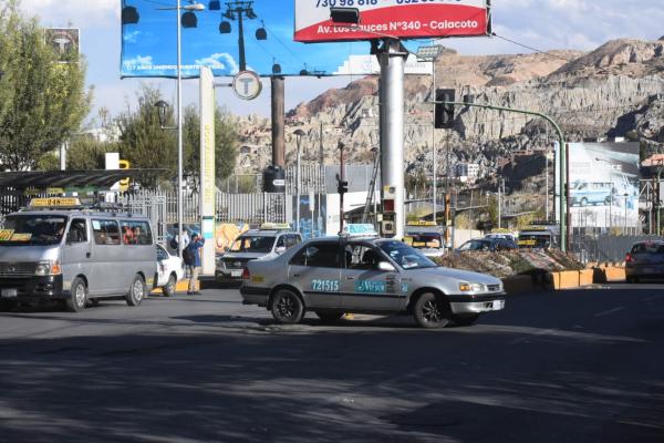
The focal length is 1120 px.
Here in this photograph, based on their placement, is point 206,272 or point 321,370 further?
point 206,272

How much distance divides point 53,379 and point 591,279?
31.2m

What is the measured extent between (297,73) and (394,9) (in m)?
15.6

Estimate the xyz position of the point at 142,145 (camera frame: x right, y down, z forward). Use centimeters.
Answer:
(-1065, -425, 6266)

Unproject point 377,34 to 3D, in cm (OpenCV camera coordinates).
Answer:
(139, -563, 3372)

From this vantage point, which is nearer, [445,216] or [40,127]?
[40,127]

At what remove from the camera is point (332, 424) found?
32.3 ft

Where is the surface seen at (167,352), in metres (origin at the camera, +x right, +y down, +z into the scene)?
(-2.29, 1.83, 15.55)

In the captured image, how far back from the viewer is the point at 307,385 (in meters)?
12.2

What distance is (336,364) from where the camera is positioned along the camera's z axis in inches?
556

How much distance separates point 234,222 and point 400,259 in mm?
38778

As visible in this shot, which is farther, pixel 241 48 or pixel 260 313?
pixel 241 48

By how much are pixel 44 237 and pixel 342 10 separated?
8248 millimetres

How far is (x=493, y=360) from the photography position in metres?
14.7

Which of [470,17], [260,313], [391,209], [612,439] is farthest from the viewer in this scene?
[470,17]

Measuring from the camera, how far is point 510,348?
16141 mm

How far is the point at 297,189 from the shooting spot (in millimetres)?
56750

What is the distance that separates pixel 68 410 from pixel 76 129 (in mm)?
34191

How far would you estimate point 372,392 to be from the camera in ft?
38.5

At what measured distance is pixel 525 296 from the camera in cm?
3112

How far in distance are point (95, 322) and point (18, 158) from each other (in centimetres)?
2422

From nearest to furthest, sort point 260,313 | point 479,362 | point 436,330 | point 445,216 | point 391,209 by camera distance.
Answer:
point 479,362 < point 436,330 < point 260,313 < point 391,209 < point 445,216

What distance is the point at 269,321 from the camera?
20.7 meters
